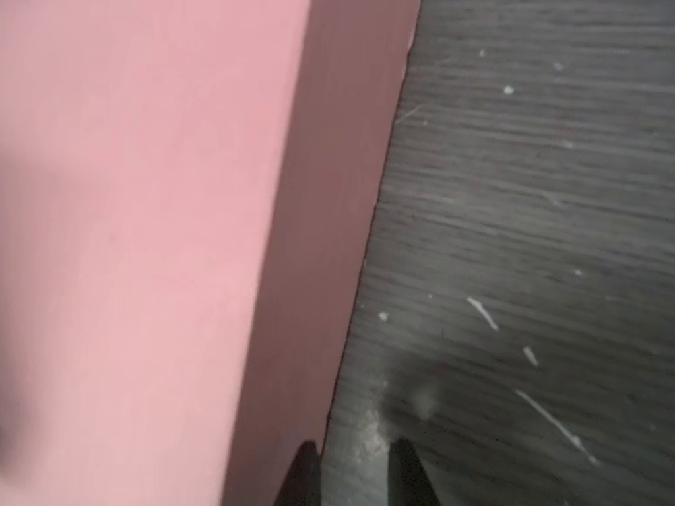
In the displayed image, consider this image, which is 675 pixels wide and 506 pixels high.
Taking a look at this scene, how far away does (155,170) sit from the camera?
0.098 meters

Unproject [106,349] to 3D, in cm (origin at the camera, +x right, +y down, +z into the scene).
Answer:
(-5.1, 2.0, 10.4)

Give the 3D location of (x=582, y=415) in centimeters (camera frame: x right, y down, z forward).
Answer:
(5.4, 3.3, 9.8)

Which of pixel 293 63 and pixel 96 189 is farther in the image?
pixel 96 189

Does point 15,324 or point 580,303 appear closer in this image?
point 580,303

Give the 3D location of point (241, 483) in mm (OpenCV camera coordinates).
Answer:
(-19, 43, 96)

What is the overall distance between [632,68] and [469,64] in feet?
0.117

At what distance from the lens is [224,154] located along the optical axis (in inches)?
3.55

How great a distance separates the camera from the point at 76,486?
0.108m

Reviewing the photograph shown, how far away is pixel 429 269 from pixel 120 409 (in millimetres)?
76

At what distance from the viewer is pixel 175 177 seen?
96 millimetres

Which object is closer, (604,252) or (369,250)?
(604,252)

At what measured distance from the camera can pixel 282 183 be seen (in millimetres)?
86

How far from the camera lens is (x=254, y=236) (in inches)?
3.43

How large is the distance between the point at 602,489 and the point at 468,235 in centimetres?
5.8

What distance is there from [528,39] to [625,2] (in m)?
0.021

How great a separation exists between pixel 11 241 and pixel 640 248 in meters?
0.152

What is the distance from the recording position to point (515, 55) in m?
0.101

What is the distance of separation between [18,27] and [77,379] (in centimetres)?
8.9

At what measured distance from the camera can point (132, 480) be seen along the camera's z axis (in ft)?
0.329

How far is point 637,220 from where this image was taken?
92mm
